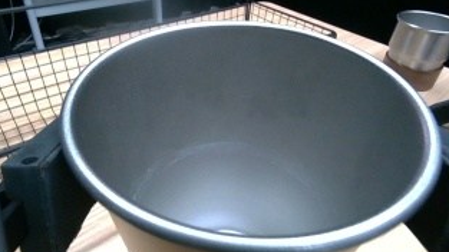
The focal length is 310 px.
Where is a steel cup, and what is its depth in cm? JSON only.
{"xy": [251, 142], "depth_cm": 12.1}
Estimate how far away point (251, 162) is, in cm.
12.6
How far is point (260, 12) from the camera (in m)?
0.649
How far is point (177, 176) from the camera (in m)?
0.126
